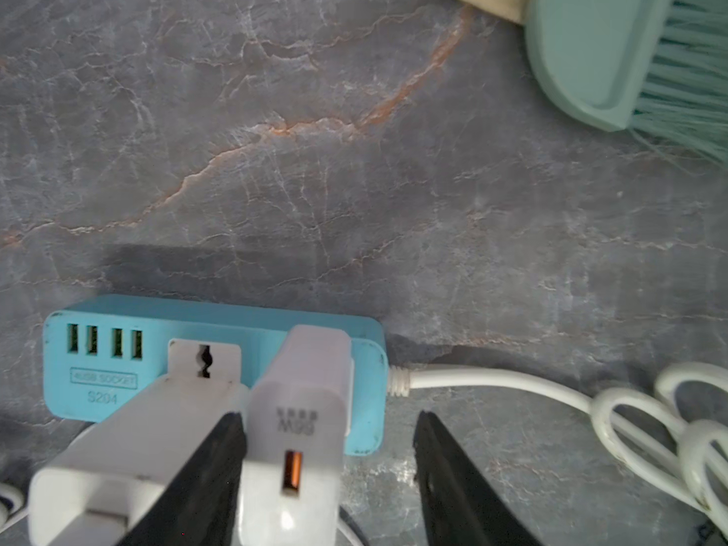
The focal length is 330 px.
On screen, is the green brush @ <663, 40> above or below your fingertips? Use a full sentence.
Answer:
The green brush @ <663, 40> appears above the fingertips in the image.
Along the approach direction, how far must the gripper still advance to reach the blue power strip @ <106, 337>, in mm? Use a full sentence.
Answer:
In the gripper's forward direction, the gap from the tips to the blue power strip @ <106, 337> measures 55 mm.
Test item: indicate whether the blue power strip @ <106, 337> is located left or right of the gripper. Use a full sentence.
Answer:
Horizontally, the blue power strip @ <106, 337> is offset from the gripper to the left.
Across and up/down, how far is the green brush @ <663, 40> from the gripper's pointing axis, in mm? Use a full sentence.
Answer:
The in-plane displacement from the gripper axis to the green brush @ <663, 40> amounts to 139 mm to the right and 98 mm up.
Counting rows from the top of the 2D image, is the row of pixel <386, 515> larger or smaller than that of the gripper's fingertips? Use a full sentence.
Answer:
The row number is larger for pixel <386, 515>.
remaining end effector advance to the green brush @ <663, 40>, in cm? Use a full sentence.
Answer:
The approach depth from the fingertips to the green brush @ <663, 40> is about 9.7 cm.
